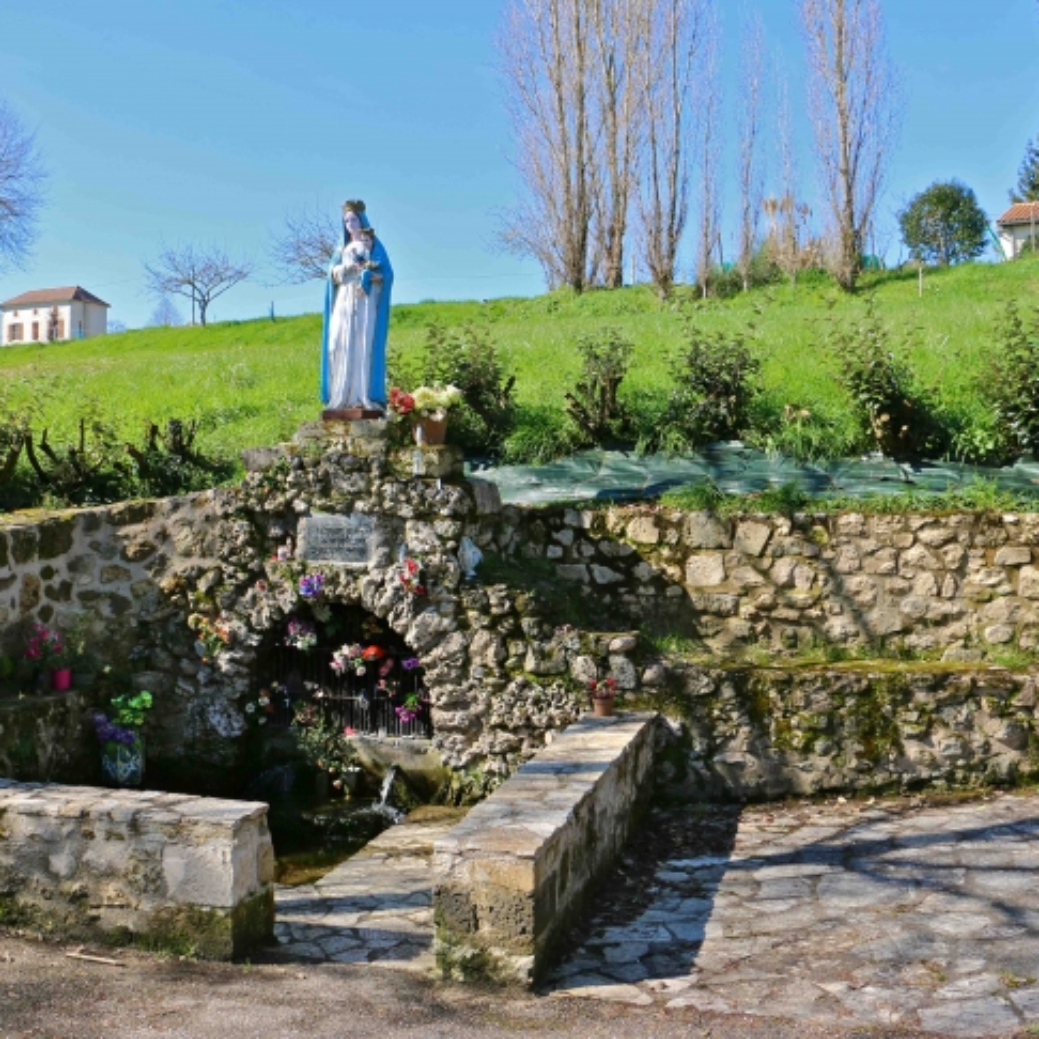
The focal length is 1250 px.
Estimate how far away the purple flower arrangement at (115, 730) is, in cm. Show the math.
Edges: (92, 717), (138, 739)
Real span ~ 36.3 cm
Span in pixels = sqrt((138 - 92)**2 + (739 - 717)**2) = 51 px
Depth = focal length * real span / span in pixels = 1250 * 36.3 / 51 = 889.7 cm
